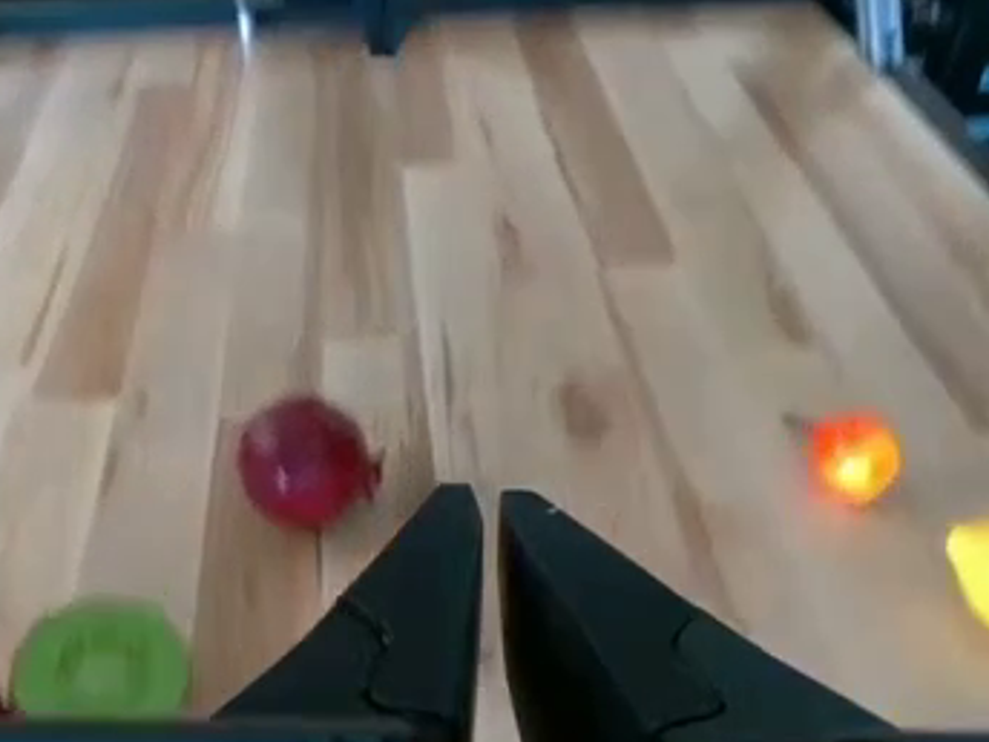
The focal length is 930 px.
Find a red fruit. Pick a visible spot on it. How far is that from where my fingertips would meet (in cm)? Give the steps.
Where the fingertips would meet: pixel (486, 547), depth ≈ 11.0 cm
Red fruit: pixel (309, 464), depth ≈ 32.8 cm
Forward = object depth − fingertip depth = 32.8 − 11.0 = 21.8 cm
Right of the fingertips ≈ -4.2 cm
Down from the fingertips ≈ 0.9 cm
Distance = √(forward² + right² + down²) = √(21.8² + (-4.2)² + 0.9²) = 22.2 cm
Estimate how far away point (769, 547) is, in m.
0.338
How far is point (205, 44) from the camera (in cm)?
65.4
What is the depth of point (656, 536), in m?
0.343
